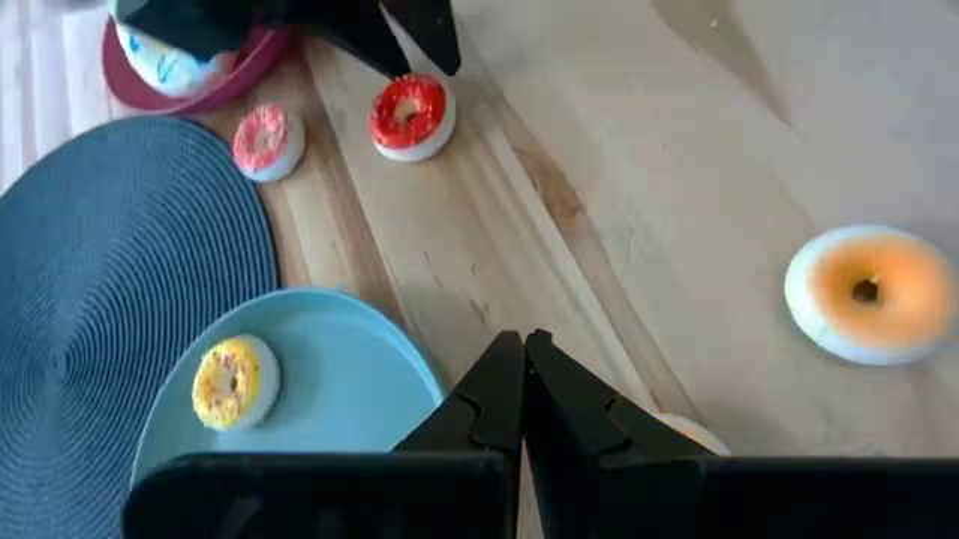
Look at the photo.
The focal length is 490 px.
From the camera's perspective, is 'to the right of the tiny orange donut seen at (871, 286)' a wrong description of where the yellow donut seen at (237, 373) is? yes
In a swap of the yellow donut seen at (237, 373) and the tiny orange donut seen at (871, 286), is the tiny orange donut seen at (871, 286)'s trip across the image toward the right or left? left
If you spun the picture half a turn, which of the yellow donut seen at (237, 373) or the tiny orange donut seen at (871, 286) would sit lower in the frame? the tiny orange donut
